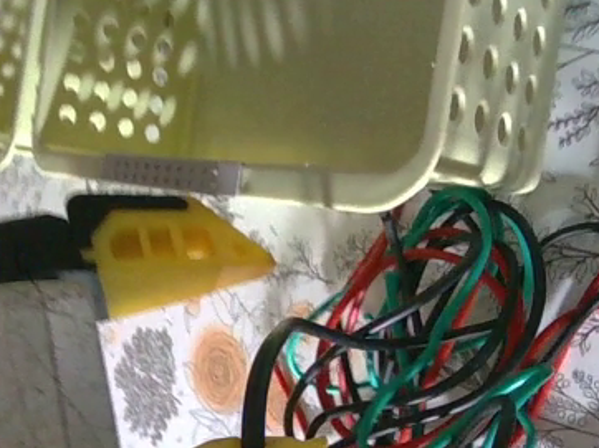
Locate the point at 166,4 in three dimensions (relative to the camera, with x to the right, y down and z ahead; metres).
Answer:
(-0.069, -0.113, 0.328)

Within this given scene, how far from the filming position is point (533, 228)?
0.222 metres

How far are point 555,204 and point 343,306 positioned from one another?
0.083 meters

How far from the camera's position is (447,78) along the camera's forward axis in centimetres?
15.1

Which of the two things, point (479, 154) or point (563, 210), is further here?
point (563, 210)

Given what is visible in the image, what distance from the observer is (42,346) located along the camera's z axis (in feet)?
0.342

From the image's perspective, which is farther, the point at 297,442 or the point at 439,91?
the point at 439,91

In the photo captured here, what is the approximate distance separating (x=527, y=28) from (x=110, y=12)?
199mm

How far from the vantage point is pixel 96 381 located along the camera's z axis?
0.108 meters

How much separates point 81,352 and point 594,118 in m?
0.177

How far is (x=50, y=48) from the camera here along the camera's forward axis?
28.5 centimetres

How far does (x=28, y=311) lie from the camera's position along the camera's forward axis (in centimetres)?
10.5

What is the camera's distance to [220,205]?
325 mm

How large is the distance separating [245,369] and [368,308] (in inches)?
3.05

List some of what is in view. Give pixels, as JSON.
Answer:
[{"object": "black cable", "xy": [252, 409]}]

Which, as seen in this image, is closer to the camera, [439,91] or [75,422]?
[75,422]

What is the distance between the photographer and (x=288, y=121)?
0.297m

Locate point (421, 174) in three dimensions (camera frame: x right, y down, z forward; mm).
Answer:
(28, -11, 152)
